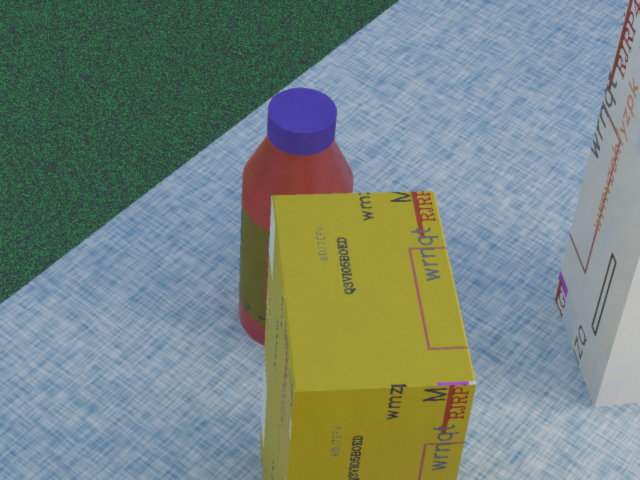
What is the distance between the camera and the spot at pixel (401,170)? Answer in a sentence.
It's about 829 mm away.

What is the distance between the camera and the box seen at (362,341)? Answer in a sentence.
It's about 530 mm away.

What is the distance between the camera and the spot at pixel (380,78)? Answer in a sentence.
It's about 882 mm away.

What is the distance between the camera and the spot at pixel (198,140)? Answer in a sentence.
It's about 2134 mm away.

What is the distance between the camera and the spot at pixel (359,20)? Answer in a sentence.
It's about 2348 mm away.

